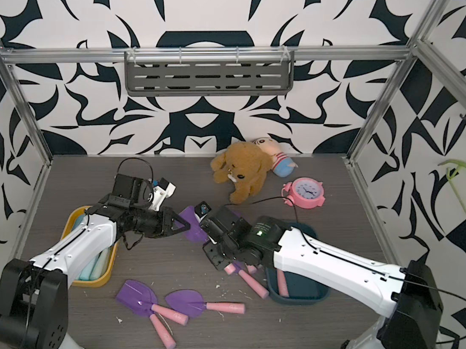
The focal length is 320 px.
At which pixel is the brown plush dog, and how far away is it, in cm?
(245, 165), 97.0 cm
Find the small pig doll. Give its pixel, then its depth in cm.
(284, 165), 111.9 cm
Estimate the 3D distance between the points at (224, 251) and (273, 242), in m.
0.153
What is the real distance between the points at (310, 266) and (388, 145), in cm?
79.7
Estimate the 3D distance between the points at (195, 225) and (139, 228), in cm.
17.7
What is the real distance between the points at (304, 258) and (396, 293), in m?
0.126
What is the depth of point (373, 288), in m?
0.453
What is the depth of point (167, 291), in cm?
89.1
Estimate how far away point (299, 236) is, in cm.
53.7
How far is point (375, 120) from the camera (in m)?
1.118
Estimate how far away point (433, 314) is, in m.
0.475
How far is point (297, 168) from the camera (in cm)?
115.4
